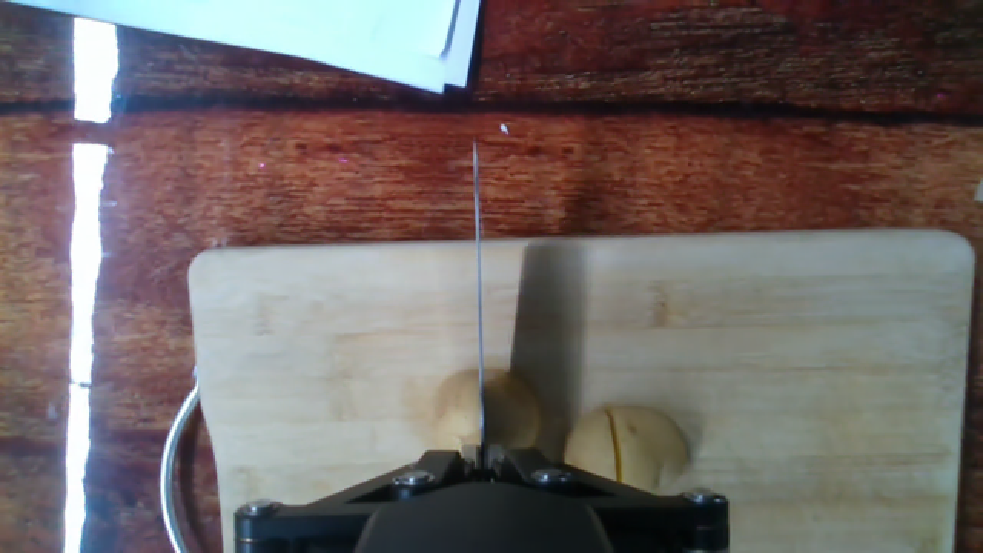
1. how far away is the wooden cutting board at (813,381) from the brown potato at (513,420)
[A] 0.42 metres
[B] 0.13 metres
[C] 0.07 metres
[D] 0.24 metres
[B] 0.13 metres
